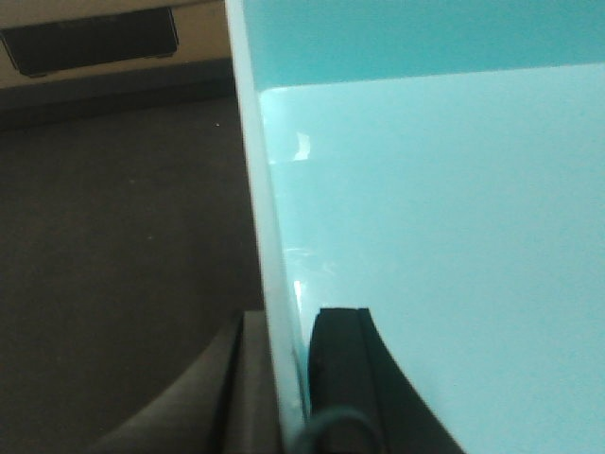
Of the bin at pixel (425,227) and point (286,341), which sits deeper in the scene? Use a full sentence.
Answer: In terms of distance to the camera, between the bin at pixel (425,227) and point (286,341) the larger belongs to the bin at pixel (425,227).
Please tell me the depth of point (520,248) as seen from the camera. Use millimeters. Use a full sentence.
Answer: The depth of point (520,248) is 205 mm.
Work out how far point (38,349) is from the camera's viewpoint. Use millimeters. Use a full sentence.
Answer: Seen from the camera, point (38,349) lies at a depth of 530 mm.
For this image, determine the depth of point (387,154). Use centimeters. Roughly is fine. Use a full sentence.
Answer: From the lens, point (387,154) is about 22 cm away.
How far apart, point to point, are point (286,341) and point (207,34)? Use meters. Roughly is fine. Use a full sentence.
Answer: Point (207,34) lies at a distance from point (286,341) of about 0.70 m.
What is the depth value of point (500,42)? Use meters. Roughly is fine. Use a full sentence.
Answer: Point (500,42) appears at a camera distance of 0.22 m.
